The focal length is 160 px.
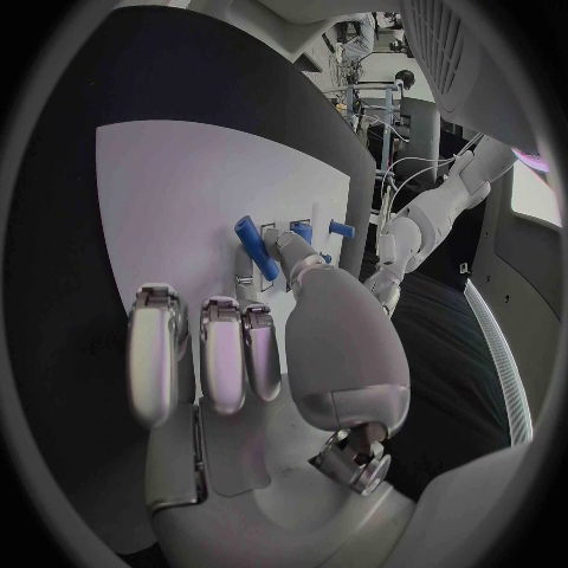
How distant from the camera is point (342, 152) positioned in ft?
0.874

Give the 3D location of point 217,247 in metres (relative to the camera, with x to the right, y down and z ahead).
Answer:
(-0.052, -0.024, 0.126)

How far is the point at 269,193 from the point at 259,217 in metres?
0.023

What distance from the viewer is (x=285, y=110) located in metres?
0.139

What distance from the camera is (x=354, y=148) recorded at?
0.309 meters

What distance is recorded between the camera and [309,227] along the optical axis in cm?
17.2

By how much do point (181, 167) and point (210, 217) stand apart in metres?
0.038

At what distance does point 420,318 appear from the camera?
1338 mm

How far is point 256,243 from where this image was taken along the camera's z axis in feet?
0.422

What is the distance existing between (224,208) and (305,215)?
0.404 ft

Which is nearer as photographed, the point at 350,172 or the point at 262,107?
the point at 262,107

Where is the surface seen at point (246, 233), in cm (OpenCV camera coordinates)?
(-2.6, -3.2, 12.2)

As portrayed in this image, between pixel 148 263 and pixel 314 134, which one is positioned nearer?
pixel 148 263

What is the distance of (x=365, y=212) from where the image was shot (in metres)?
0.511

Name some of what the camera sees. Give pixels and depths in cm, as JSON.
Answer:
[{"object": "small blue peg", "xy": [255, 245], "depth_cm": 12.9}]

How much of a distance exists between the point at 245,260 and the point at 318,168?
16.8 centimetres

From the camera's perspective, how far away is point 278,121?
0.137 metres
